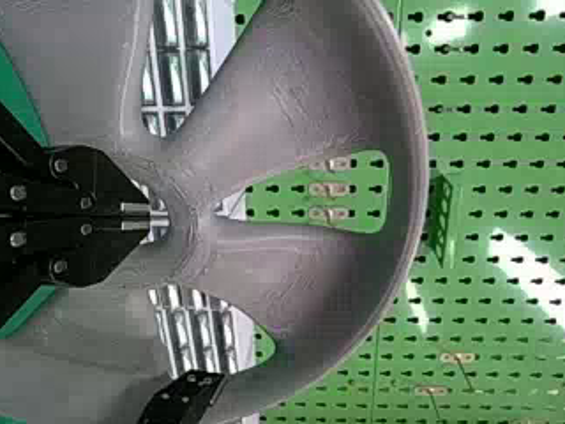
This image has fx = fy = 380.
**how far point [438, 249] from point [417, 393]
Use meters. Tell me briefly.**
0.395 metres

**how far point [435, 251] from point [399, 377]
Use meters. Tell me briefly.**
0.334 metres

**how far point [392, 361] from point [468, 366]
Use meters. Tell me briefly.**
0.174 metres

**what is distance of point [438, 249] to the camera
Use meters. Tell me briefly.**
Estimated at 0.718 metres.

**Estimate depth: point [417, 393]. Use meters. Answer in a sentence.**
It's roughly 0.885 metres from the lens.

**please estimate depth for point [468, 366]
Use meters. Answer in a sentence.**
It's roughly 0.847 metres from the lens.

